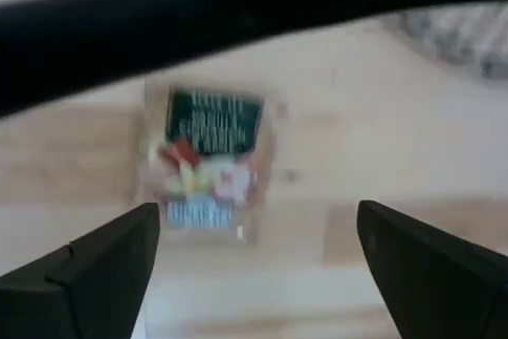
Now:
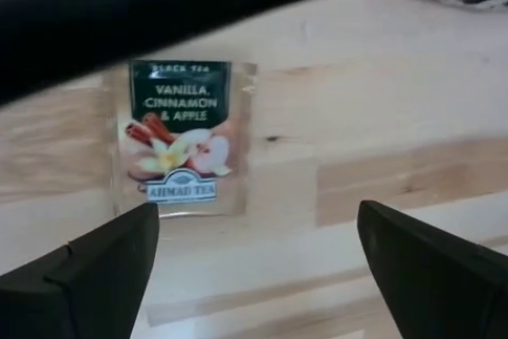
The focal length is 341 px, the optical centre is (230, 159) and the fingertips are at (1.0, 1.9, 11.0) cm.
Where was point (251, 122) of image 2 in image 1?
[274, 157]
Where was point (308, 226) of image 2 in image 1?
[314, 262]
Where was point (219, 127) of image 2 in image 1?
[244, 158]
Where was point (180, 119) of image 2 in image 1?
[209, 147]
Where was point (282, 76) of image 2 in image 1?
[308, 118]
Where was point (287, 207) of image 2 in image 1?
[295, 241]
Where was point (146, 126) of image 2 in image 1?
[176, 149]
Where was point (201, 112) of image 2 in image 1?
[230, 142]
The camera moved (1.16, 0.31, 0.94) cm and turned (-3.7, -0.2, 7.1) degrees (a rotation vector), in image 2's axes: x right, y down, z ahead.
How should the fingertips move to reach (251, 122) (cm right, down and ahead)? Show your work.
Match in image 1: (274, 157)
Lens distortion: small
Without the rotation = (274, 157) rotated by (3.7, 0.2, -7.1) degrees = (273, 129)
Shift in x = 273 - 251 = 22 px
Pixels from centre = 273 - 230 = 43 px
Depth = (focal length * move right - pixels from centre * move ahead) / shift = (341 * 1.16 - 43 * 0.94) / 22 = (395.56 - 40.42) / 22 = 355.14 / 22 = 16.1 cm
Right of the camera = (x - centre x) * depth / focal length = (251 - 230) * 16.1 / 341 = 1.0 cm
Down from the camera = (y - centre y) * depth / focal length = (122 - 159) * 16.1 / 341 = -1.7 cm
Offset = (right, down, depth) - fingertips = (1.0, -1.7, 16.1) - (1.0, 1.9, 11.0) = (0.0, -3.6, 5.1) cm
Between the fingers? no
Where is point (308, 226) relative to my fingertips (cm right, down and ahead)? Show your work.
Match in image 1: (314, 262)
Lens distortion: small
Without the rotation = (314, 262) rotated by (3.7, 0.2, -7.1) degrees = (324, 228)
Shift in x = 324 - 308 = 16 px
Pixels from centre = 324 - 230 = 94 px
Depth = (focal length * move right - pixels from centre * move ahead) / shift = (341 * 1.16 - 94 * 0.94) / 16 = (395.56 - 88.36) / 16 = 307.2 / 16 = 19.2 cm
Right of the camera = (x - centre x) * depth / focal length = (308 - 230) * 19.2 / 341 = 4.4 cm
Down from the camera = (y - centre y) * depth / focal length = (226 - 159) * 19.2 / 341 = 3.8 cm
Offset = (right, down, depth) - fingertips = (4.4, 3.8, 19.2) - (1.0, 1.9, 11.0) = (3.4, 1.9, 8.2) cm
Between the fingers? no
